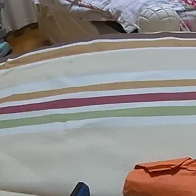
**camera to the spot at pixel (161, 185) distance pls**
10.9 cm

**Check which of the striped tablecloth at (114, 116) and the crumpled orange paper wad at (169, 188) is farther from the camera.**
the striped tablecloth

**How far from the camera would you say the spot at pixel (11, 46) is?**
228.1 cm

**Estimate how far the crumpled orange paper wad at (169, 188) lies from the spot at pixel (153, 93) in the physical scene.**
10.3 cm

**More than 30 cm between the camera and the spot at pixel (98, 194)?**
no

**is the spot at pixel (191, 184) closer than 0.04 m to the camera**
no

